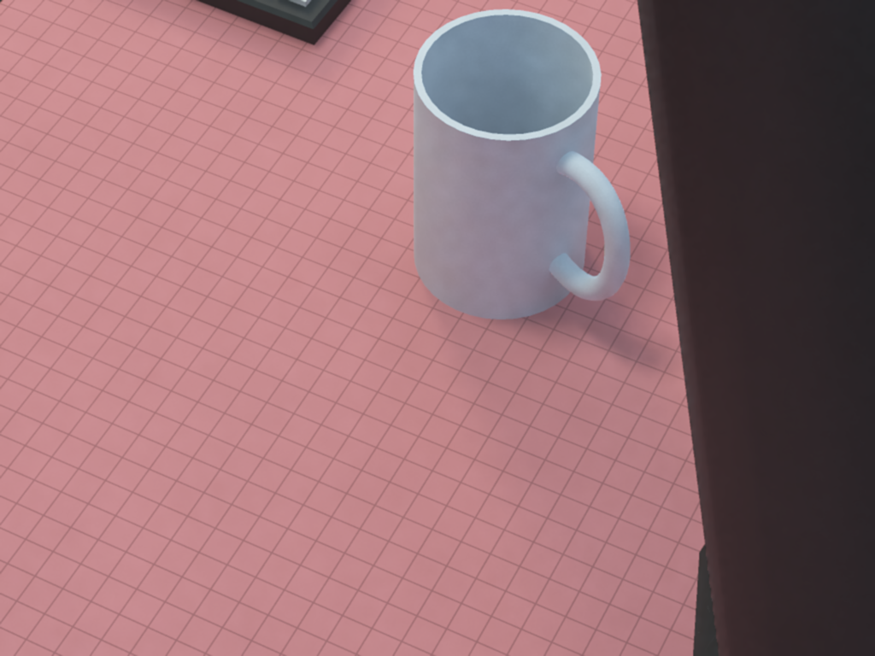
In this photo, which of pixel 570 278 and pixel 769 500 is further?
pixel 570 278

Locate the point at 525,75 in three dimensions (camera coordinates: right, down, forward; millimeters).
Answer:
(36, -103, 890)

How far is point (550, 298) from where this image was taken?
0.903 metres

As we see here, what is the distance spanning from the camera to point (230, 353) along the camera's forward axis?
0.891 m

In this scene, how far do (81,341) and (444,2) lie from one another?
0.833 ft

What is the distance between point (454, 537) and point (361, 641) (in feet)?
0.188

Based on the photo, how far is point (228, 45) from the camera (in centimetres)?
100.6

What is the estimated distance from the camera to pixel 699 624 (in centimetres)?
68.2

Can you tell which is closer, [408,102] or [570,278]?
[570,278]

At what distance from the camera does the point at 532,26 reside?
86.8cm

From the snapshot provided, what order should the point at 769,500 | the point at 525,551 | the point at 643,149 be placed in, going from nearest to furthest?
the point at 769,500, the point at 525,551, the point at 643,149

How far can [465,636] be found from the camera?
0.806 meters

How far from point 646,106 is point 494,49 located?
12.5cm

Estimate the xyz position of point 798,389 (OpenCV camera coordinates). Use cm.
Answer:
(8.0, 1.4, 48.7)

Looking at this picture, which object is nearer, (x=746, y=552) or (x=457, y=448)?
(x=746, y=552)

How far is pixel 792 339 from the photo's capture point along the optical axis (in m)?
0.474

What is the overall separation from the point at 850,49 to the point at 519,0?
2.065 feet

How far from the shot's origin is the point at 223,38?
1009 millimetres

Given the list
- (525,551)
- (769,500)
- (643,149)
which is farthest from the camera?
(643,149)

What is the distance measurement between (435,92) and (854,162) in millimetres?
461

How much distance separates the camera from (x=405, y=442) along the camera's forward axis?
0.863 metres

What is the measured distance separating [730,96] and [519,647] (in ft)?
1.353

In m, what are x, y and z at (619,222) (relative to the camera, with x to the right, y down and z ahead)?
(0.069, -0.040, 0.832)
